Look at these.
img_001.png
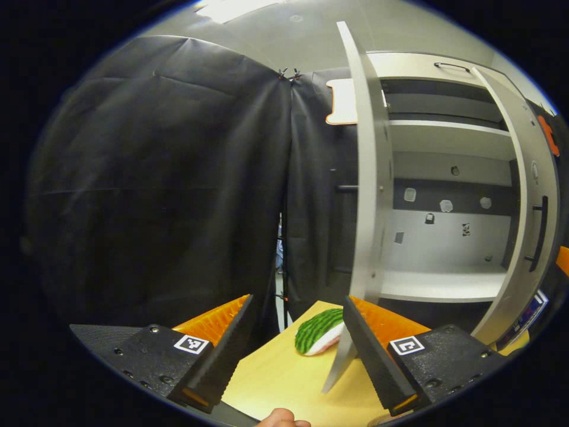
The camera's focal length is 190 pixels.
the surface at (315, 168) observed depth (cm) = 78.3
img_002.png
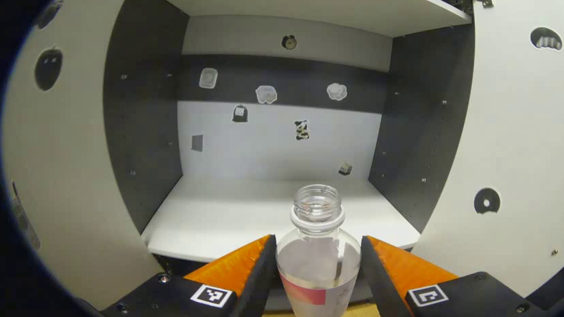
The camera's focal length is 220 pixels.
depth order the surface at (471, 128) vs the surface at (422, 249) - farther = surface at (422, 249)
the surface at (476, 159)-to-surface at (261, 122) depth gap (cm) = 26.6
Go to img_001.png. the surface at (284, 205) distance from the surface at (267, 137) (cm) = 33.3
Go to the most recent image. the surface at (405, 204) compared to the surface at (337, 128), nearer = surface at (405, 204)
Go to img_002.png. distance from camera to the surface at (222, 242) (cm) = 30.1
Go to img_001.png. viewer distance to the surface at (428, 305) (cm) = 41.4
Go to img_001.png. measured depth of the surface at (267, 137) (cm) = 67.5
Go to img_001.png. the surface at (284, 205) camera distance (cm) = 80.7
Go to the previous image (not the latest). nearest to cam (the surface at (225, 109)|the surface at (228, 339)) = surface at (228, 339)
